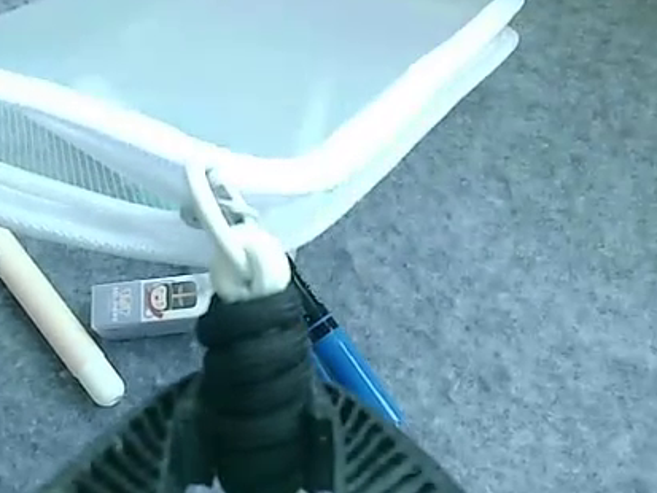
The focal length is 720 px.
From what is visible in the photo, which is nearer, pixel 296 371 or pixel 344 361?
pixel 296 371

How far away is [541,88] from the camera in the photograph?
13.07 inches

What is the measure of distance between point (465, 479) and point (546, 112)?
16.7cm

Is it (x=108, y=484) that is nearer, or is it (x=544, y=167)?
(x=108, y=484)

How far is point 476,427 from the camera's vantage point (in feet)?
0.855

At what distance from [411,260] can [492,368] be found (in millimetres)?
51

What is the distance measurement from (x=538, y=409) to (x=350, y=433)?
0.582 ft

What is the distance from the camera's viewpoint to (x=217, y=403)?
0.114 metres

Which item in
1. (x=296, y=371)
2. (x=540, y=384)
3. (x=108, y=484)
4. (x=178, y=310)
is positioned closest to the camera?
(x=108, y=484)

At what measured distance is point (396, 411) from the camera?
251mm

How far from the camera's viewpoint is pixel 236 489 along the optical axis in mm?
117

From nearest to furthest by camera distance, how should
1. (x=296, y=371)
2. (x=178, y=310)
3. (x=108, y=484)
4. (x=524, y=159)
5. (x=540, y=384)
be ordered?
(x=108, y=484) → (x=296, y=371) → (x=178, y=310) → (x=540, y=384) → (x=524, y=159)

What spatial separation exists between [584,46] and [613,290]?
124 millimetres

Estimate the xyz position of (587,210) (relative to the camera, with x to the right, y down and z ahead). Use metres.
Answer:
(0.109, -0.015, 0.308)

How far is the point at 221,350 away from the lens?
4.42 inches

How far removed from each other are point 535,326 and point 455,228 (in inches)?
1.95

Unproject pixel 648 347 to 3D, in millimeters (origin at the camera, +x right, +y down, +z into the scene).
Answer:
(124, 39, 285)

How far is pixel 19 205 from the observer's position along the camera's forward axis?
15.9cm

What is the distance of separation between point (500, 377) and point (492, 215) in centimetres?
6.9

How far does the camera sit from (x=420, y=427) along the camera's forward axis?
25.7cm

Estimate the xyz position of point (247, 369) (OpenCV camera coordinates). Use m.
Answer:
(-0.013, 0.019, 0.111)

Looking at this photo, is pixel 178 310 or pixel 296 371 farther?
pixel 178 310

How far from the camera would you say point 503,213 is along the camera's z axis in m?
0.300
